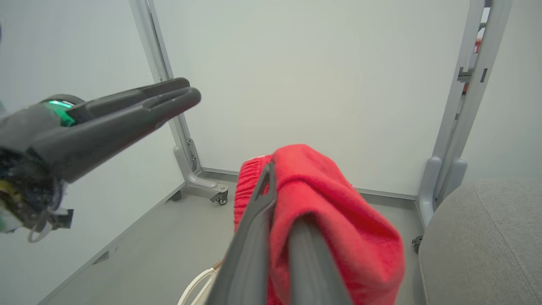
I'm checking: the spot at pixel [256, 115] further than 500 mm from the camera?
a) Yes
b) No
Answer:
a
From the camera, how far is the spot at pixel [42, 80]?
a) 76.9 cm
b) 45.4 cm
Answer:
b
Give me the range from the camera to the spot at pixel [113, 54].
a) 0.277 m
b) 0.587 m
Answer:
b
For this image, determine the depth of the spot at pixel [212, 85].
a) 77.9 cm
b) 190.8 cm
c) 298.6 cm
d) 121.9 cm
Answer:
a
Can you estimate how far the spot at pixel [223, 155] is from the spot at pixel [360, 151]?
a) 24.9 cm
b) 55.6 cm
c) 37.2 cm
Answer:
b
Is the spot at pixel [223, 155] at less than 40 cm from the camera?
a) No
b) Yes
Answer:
a
